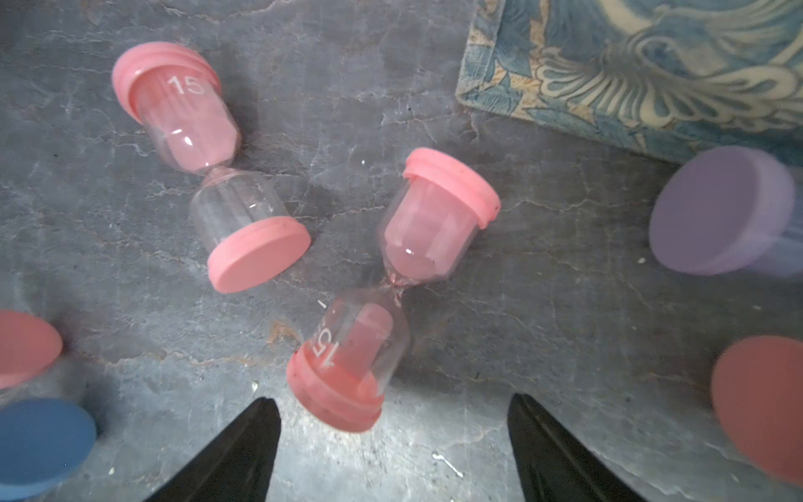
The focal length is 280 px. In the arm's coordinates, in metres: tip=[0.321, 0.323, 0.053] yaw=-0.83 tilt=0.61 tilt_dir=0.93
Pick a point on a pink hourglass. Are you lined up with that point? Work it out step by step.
Pink hourglass: at (341, 368)
Where the gripper would land if lowered vertically: (406, 375)
Gap right in the picture: about -0.022 m
Gap up in the picture: about 0.010 m
Picture right, in the arm's axes = (cos(yaw), sin(yaw)) = (cos(-0.83), sin(-0.83)) = (0.675, -0.738)
Picture up, in the arm's axes = (-sin(yaw), cos(yaw)) = (0.738, 0.675)
Move = gap right * picture right + gap up * picture up = -0.022 * (0.675, -0.738) + 0.010 * (0.738, 0.675) = (-0.007, 0.023) m
New position = tip + move = (0.321, 0.323) + (-0.007, 0.023) = (0.314, 0.346) m
Distance to move = sqrt((-0.007)^2 + 0.023^2) = 0.024 m
Lined up (within 0.02 m)? 0.024 >= 0.02, so no
